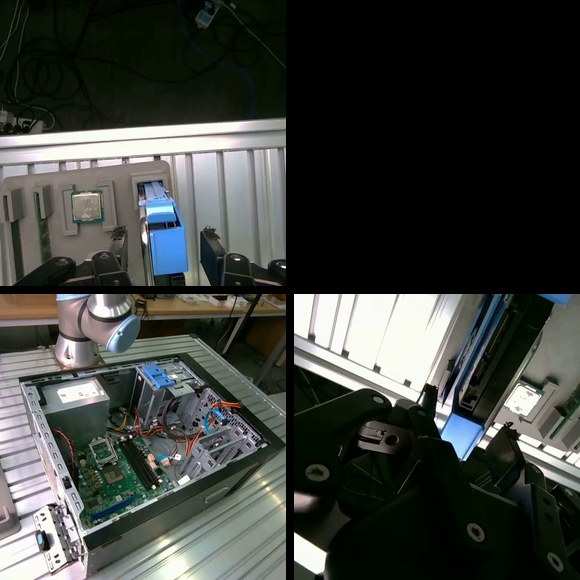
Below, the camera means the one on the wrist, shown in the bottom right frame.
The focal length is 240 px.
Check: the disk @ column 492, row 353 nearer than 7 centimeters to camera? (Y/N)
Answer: N.
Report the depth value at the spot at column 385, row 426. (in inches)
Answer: 3.9 inches.
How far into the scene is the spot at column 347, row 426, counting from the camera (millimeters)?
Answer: 84 millimeters.
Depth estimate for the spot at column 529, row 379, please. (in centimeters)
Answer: 26.2 centimeters.
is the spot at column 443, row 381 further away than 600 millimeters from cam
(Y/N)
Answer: N.
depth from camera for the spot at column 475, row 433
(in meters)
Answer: 0.134 meters.
